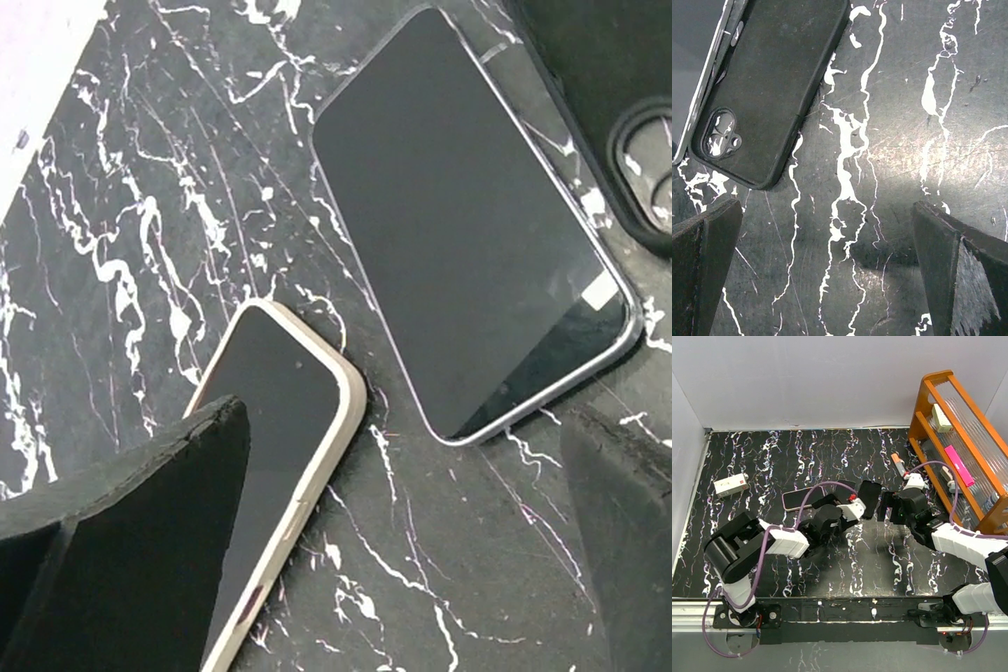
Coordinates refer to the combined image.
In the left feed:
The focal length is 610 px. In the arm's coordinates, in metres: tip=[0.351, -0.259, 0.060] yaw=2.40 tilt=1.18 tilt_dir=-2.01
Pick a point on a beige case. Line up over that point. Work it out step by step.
Beige case: pixel (278, 420)
Where the gripper would land: (469, 421)
Error right in the image ≈ -0.082 m
Error up in the image ≈ 0.004 m
Image right, in the arm's axes = (cos(yaw), sin(yaw)) = (cos(2.40), sin(2.40)) = (-0.737, 0.675)
Image up, in the arm's axes = (-sin(yaw), cos(yaw)) = (-0.675, -0.737)
Move = error right * image right + error up * image up = -0.082 * (-0.737, 0.675) + 0.004 * (-0.675, -0.737) = (0.058, -0.058) m
Goal = tip + move = (0.351, -0.259) + (0.058, -0.058) = (0.409, -0.317) m
Distance to move = sqrt(0.058^2 + (-0.058)^2) = 0.082 m
Already lined up (within 0.02 m)? 0.082 >= 0.02, so no
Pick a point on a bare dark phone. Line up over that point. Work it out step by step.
Bare dark phone: pixel (474, 225)
Where the gripper would land: (469, 421)
Error right in the image ≈ 0.003 m
Error up in the image ≈ 0.059 m
Image right, in the arm's axes = (cos(yaw), sin(yaw)) = (cos(2.40), sin(2.40)) = (-0.737, 0.675)
Image up, in the arm's axes = (-sin(yaw), cos(yaw)) = (-0.675, -0.737)
Move = error right * image right + error up * image up = 0.003 * (-0.737, 0.675) + 0.059 * (-0.675, -0.737) = (-0.042, -0.041) m
Goal = tip + move = (0.351, -0.259) + (-0.042, -0.041) = (0.309, -0.300) m
Distance to move = sqrt((-0.042)^2 + (-0.041)^2) = 0.059 m
Already lined up (within 0.02 m)? 0.059 >= 0.02, so no
